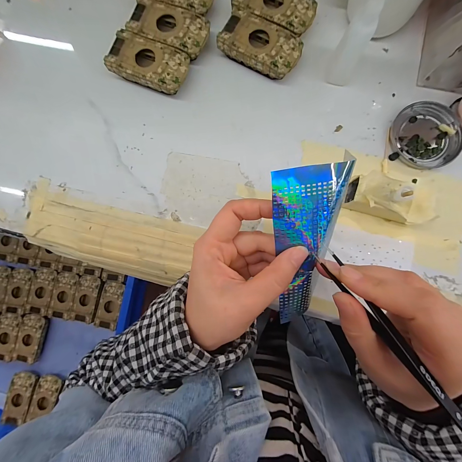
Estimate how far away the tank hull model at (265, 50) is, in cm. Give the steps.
Edge pixels: (224, 27), (296, 63)
Real size: about 9.9 cm
Size in the image = sqrt((296 - 224)^2 + (63 - 27)^2) = 80 px
Focal length: about 220 px
Depth = focal length * real size / size in the image = 220 * 9.9 / 80 = 27.2 cm
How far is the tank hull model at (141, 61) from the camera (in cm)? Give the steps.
Edge pixels: (110, 48), (186, 77)
Real size: about 10.1 cm
Size in the image = sqrt((186 - 110)^2 + (77 - 48)^2) = 81 px
Depth = focal length * real size / size in the image = 220 * 10.1 / 81 = 27.4 cm
